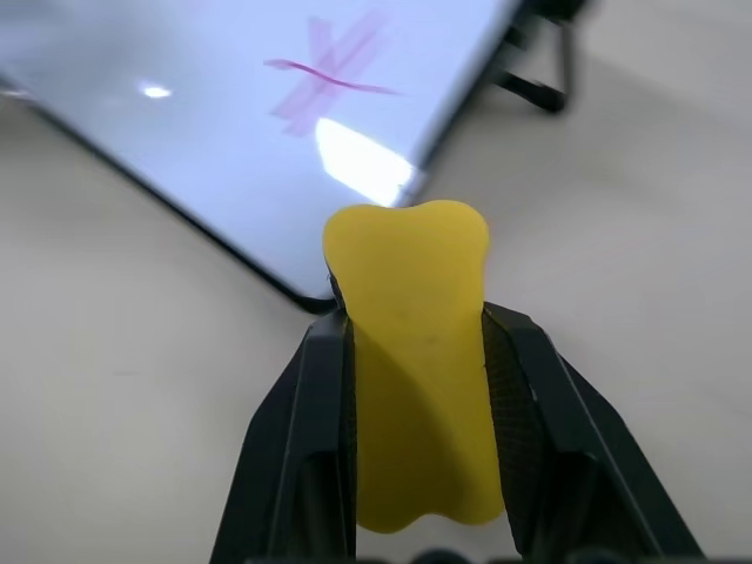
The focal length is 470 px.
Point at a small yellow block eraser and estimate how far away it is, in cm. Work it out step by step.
Position in the image: (413, 388)
Edge pixels: (403, 210), (431, 513)
Size in pixels = sqrt((431 - 403)^2 + (513 - 210)^2) = 304 px
Real size: about 6.1 cm
Distance = focal length * real size / size in pixels = 470 * 6.1 / 304 = 9.4 cm
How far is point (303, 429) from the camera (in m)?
0.063
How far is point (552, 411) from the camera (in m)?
0.064
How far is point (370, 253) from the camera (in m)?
0.098
